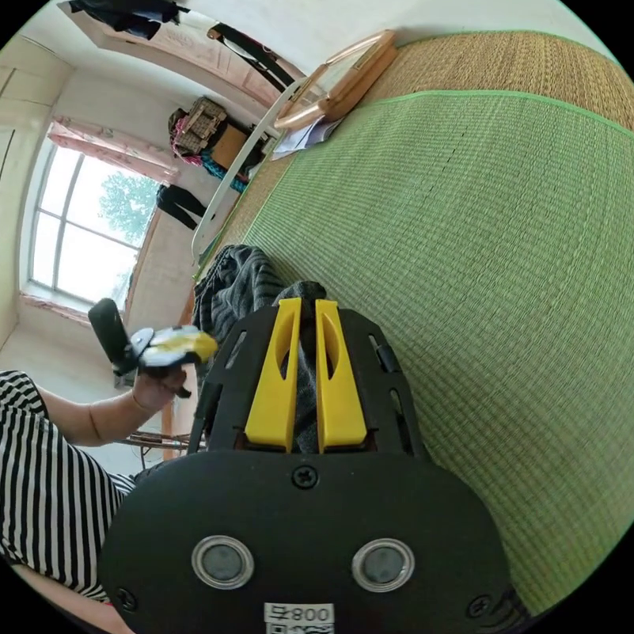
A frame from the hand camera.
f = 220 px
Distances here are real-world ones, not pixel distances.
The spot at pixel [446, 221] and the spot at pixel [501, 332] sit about 0.14 m from each other.
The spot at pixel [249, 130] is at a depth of 1.94 m.
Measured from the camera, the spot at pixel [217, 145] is 1.84 m away.
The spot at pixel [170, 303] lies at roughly 3.32 m from the camera.
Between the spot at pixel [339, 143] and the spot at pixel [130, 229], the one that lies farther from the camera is the spot at pixel [130, 229].
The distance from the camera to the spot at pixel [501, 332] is 0.16 m.
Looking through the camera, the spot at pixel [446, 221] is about 0.22 m away.
